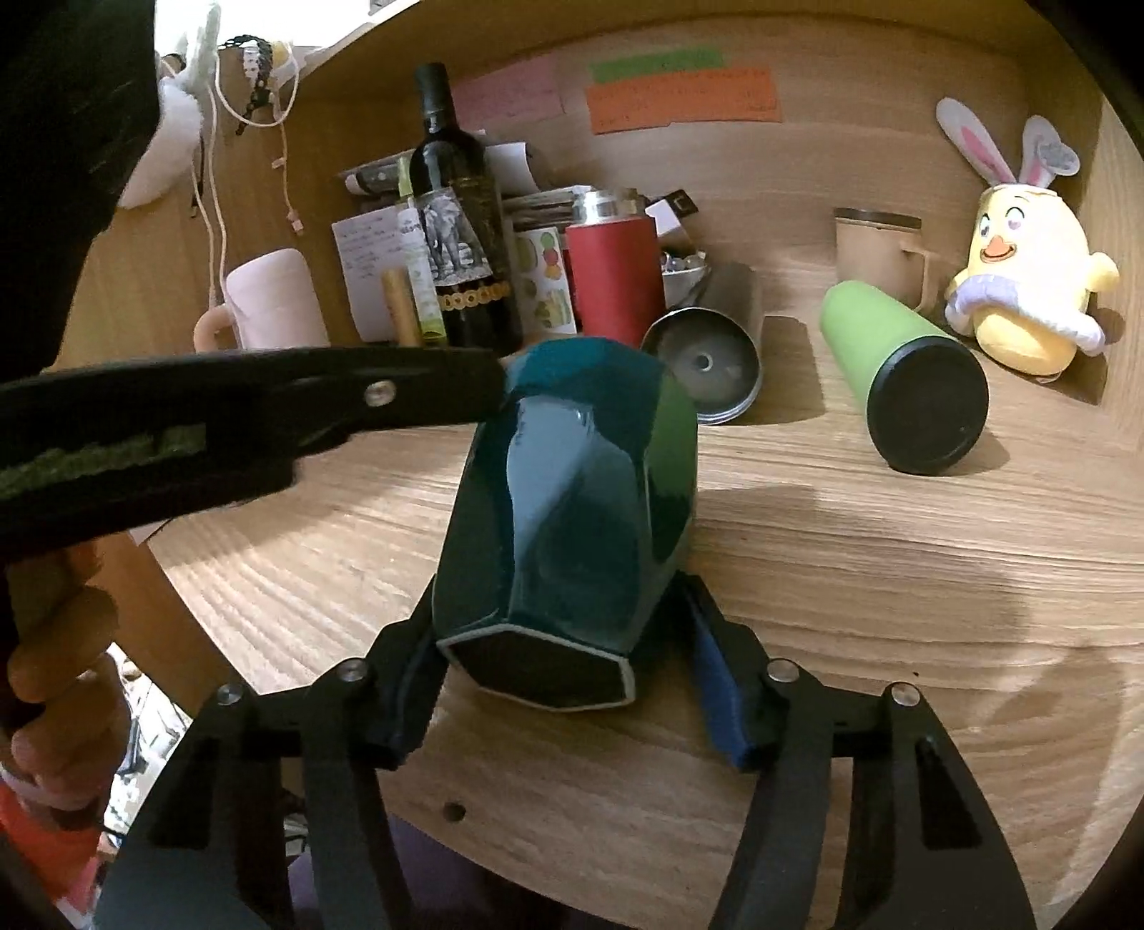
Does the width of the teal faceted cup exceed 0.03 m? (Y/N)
Y
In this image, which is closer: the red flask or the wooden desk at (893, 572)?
wooden desk
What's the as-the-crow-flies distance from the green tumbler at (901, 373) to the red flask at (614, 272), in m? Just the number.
0.181
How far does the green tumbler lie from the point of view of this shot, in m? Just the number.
0.138
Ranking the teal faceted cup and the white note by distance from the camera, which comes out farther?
white note
